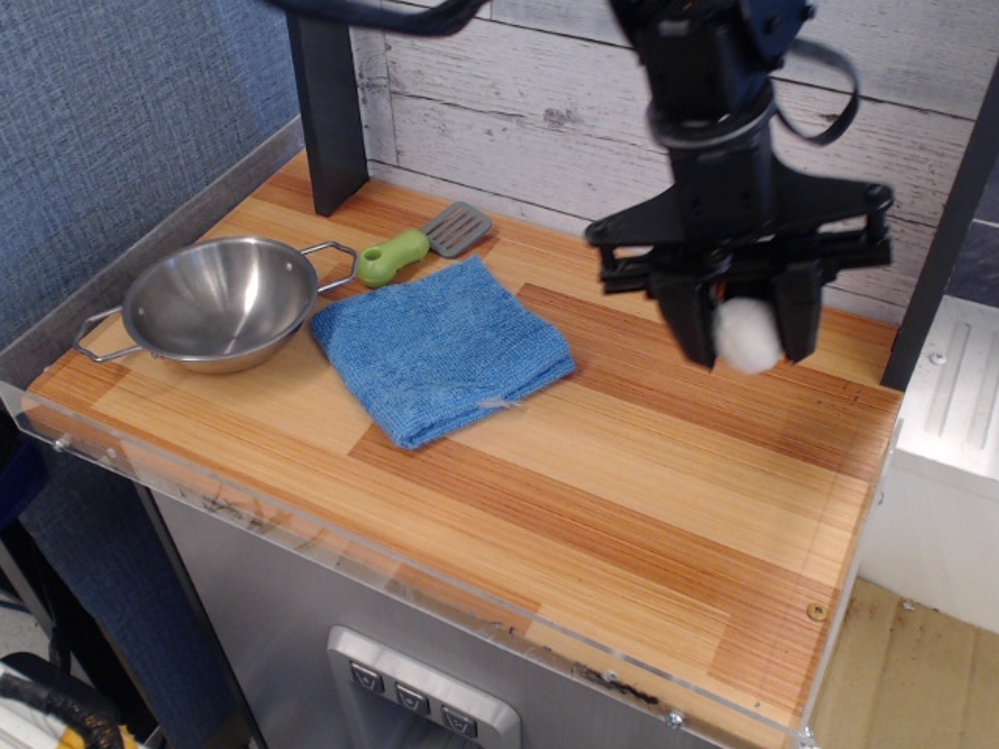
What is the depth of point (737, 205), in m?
0.311
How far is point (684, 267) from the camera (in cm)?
34.3
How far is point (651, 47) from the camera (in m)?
0.279
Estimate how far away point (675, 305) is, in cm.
34.7
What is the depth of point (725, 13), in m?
0.263
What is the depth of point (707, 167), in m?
0.302
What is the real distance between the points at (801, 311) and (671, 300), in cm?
4.6
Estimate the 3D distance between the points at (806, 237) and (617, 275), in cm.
6.8
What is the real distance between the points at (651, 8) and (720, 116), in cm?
3.7
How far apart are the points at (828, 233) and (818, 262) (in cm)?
1.8
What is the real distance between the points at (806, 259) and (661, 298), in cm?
5.2
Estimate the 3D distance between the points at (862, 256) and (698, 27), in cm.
10.8
